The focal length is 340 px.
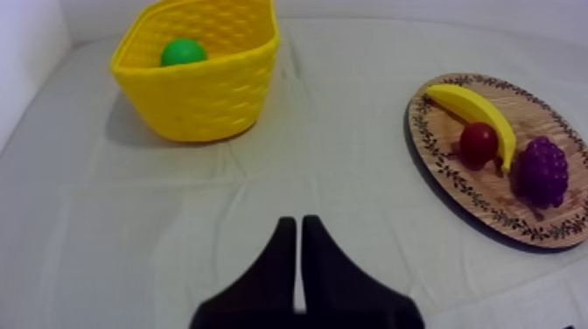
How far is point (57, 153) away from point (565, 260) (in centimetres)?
65.1

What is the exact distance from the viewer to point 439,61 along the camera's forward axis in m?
0.542

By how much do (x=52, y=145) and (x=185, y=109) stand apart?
24.6cm

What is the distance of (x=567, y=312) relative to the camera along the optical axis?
0.749 feet

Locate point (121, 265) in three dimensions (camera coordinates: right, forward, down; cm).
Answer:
(-16.5, 28.4, 9.5)

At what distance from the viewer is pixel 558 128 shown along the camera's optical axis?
1.325 feet

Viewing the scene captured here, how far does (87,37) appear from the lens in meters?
0.620

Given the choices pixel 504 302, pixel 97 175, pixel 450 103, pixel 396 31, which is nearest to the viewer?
pixel 504 302

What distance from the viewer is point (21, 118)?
0.454 m

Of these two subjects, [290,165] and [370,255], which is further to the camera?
[290,165]

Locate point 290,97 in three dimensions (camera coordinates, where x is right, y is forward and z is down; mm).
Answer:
(-4, 465, -96)

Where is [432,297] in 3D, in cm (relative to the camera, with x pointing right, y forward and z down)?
(12.1, 26.2, 11.4)

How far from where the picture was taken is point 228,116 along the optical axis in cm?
37.0

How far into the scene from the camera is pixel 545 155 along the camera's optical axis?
0.310 meters

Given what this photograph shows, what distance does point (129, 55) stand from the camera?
370 millimetres

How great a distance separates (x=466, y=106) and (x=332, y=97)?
0.615ft

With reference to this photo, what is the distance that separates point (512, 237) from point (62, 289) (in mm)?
453

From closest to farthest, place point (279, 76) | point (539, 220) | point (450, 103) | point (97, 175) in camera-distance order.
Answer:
point (539, 220) < point (97, 175) < point (450, 103) < point (279, 76)

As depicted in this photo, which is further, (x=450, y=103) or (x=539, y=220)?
(x=450, y=103)

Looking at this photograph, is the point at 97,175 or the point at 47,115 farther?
the point at 47,115

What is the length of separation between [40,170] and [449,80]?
0.611 meters

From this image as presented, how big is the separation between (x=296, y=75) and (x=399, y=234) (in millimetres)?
298

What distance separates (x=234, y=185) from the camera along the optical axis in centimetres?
35.5
